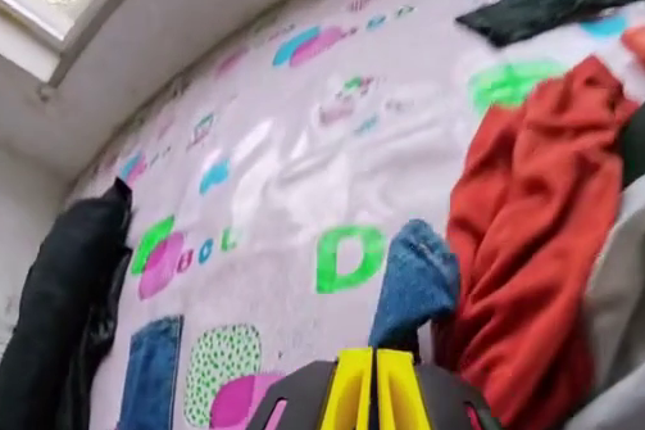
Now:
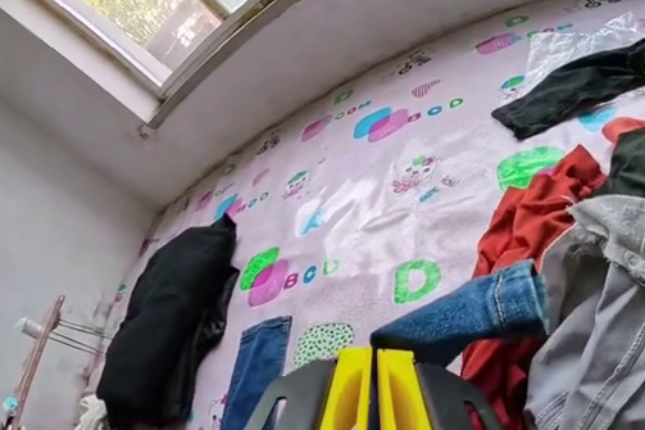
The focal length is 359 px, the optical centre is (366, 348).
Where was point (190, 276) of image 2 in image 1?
[70, 265]
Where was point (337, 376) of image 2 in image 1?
moved
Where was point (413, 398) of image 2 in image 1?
moved
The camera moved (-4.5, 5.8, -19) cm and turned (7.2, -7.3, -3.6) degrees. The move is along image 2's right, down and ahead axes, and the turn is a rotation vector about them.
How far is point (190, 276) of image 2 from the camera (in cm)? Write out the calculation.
Match in image 1: (70, 265)
Lens distortion: too large to triangulate
Depth by eye ≈ 79.8 cm
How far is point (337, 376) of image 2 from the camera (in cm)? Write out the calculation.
Match in image 1: it moved, so can't triangulate
Depth by eye ≈ 10.4 cm
